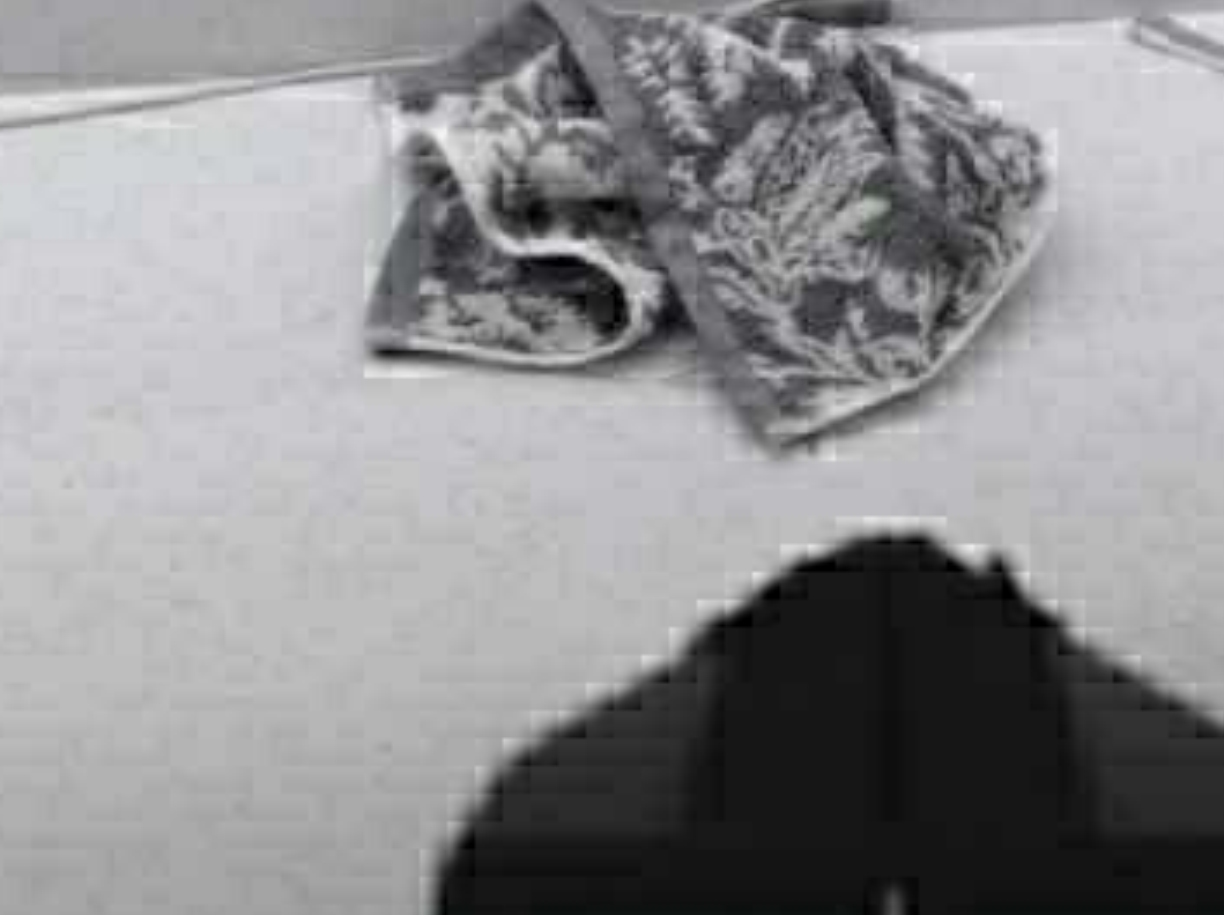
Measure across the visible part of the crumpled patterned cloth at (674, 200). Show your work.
Real span: about 21.1 cm
Edge pixels: (388, 134), (1013, 280)
Span in pixels = sqrt((1013 - 388)^2 + (280 - 134)^2) = 642 px
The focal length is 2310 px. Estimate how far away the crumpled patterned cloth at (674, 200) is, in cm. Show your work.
Distance from the camera = focal length * real span / span in pixels = 2310 * 21.1 / 642 = 75.9 cm
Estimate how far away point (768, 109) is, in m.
0.75
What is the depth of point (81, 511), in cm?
67.0
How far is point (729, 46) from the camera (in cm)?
74.9
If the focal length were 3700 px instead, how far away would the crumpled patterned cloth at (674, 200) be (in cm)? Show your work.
Distance from the camera = focal length * real span / span in pixels = 3700 * 21.1 / 642 = 121.6 cm
